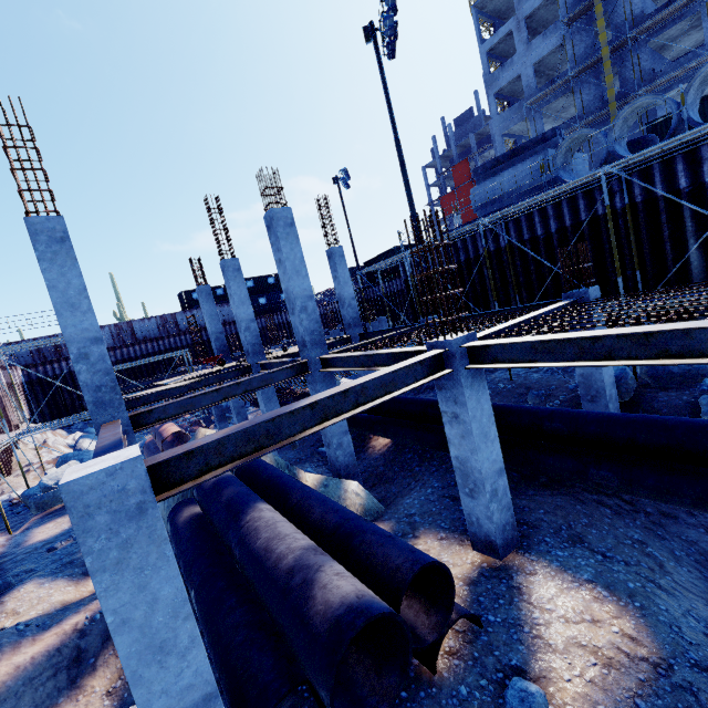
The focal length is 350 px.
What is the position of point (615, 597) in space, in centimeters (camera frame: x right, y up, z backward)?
(363, -339, -492)

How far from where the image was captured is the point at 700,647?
14.0ft

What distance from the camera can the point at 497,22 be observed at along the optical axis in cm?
3750

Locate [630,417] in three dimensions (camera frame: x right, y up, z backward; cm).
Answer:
(485, -112, -623)

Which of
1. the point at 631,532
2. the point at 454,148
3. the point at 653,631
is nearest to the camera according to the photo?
the point at 653,631

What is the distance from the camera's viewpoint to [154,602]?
10.5 ft

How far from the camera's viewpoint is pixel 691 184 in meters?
9.73

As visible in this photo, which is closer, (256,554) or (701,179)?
(256,554)

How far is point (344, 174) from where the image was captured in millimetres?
34688

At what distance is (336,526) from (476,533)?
2.66m

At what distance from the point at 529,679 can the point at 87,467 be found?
5.24 meters

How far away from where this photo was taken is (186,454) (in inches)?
144

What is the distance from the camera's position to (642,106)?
10.9m

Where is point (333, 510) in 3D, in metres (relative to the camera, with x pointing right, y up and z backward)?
(-0.34, -2.63, -5.95)

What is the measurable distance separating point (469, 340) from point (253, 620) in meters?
5.05

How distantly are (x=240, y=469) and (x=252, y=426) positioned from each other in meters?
6.08

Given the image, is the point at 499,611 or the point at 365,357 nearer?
the point at 499,611

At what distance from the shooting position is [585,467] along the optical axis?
6.54 meters

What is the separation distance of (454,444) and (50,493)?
51.8 feet

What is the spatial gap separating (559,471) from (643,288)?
801cm

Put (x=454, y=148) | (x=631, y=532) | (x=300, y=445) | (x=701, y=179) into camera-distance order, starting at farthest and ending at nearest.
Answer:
(x=454, y=148), (x=300, y=445), (x=701, y=179), (x=631, y=532)

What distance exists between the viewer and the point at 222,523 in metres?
6.23
